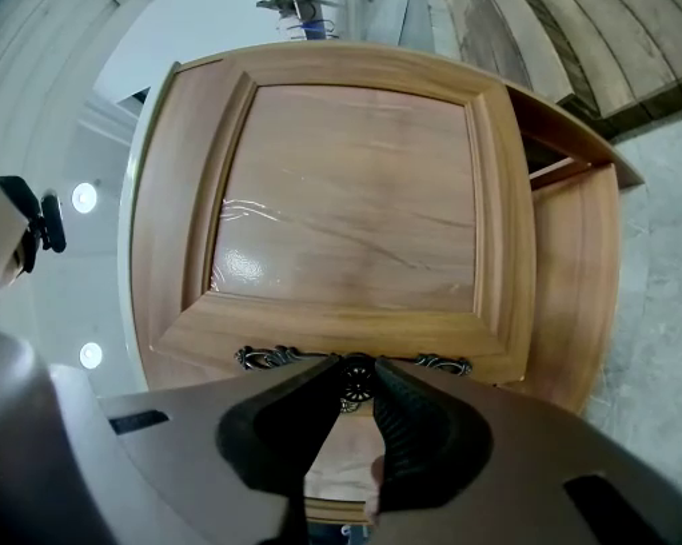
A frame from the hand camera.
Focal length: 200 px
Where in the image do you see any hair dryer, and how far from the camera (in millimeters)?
I'd need a view that shows the hair dryer, and this one doesn't.

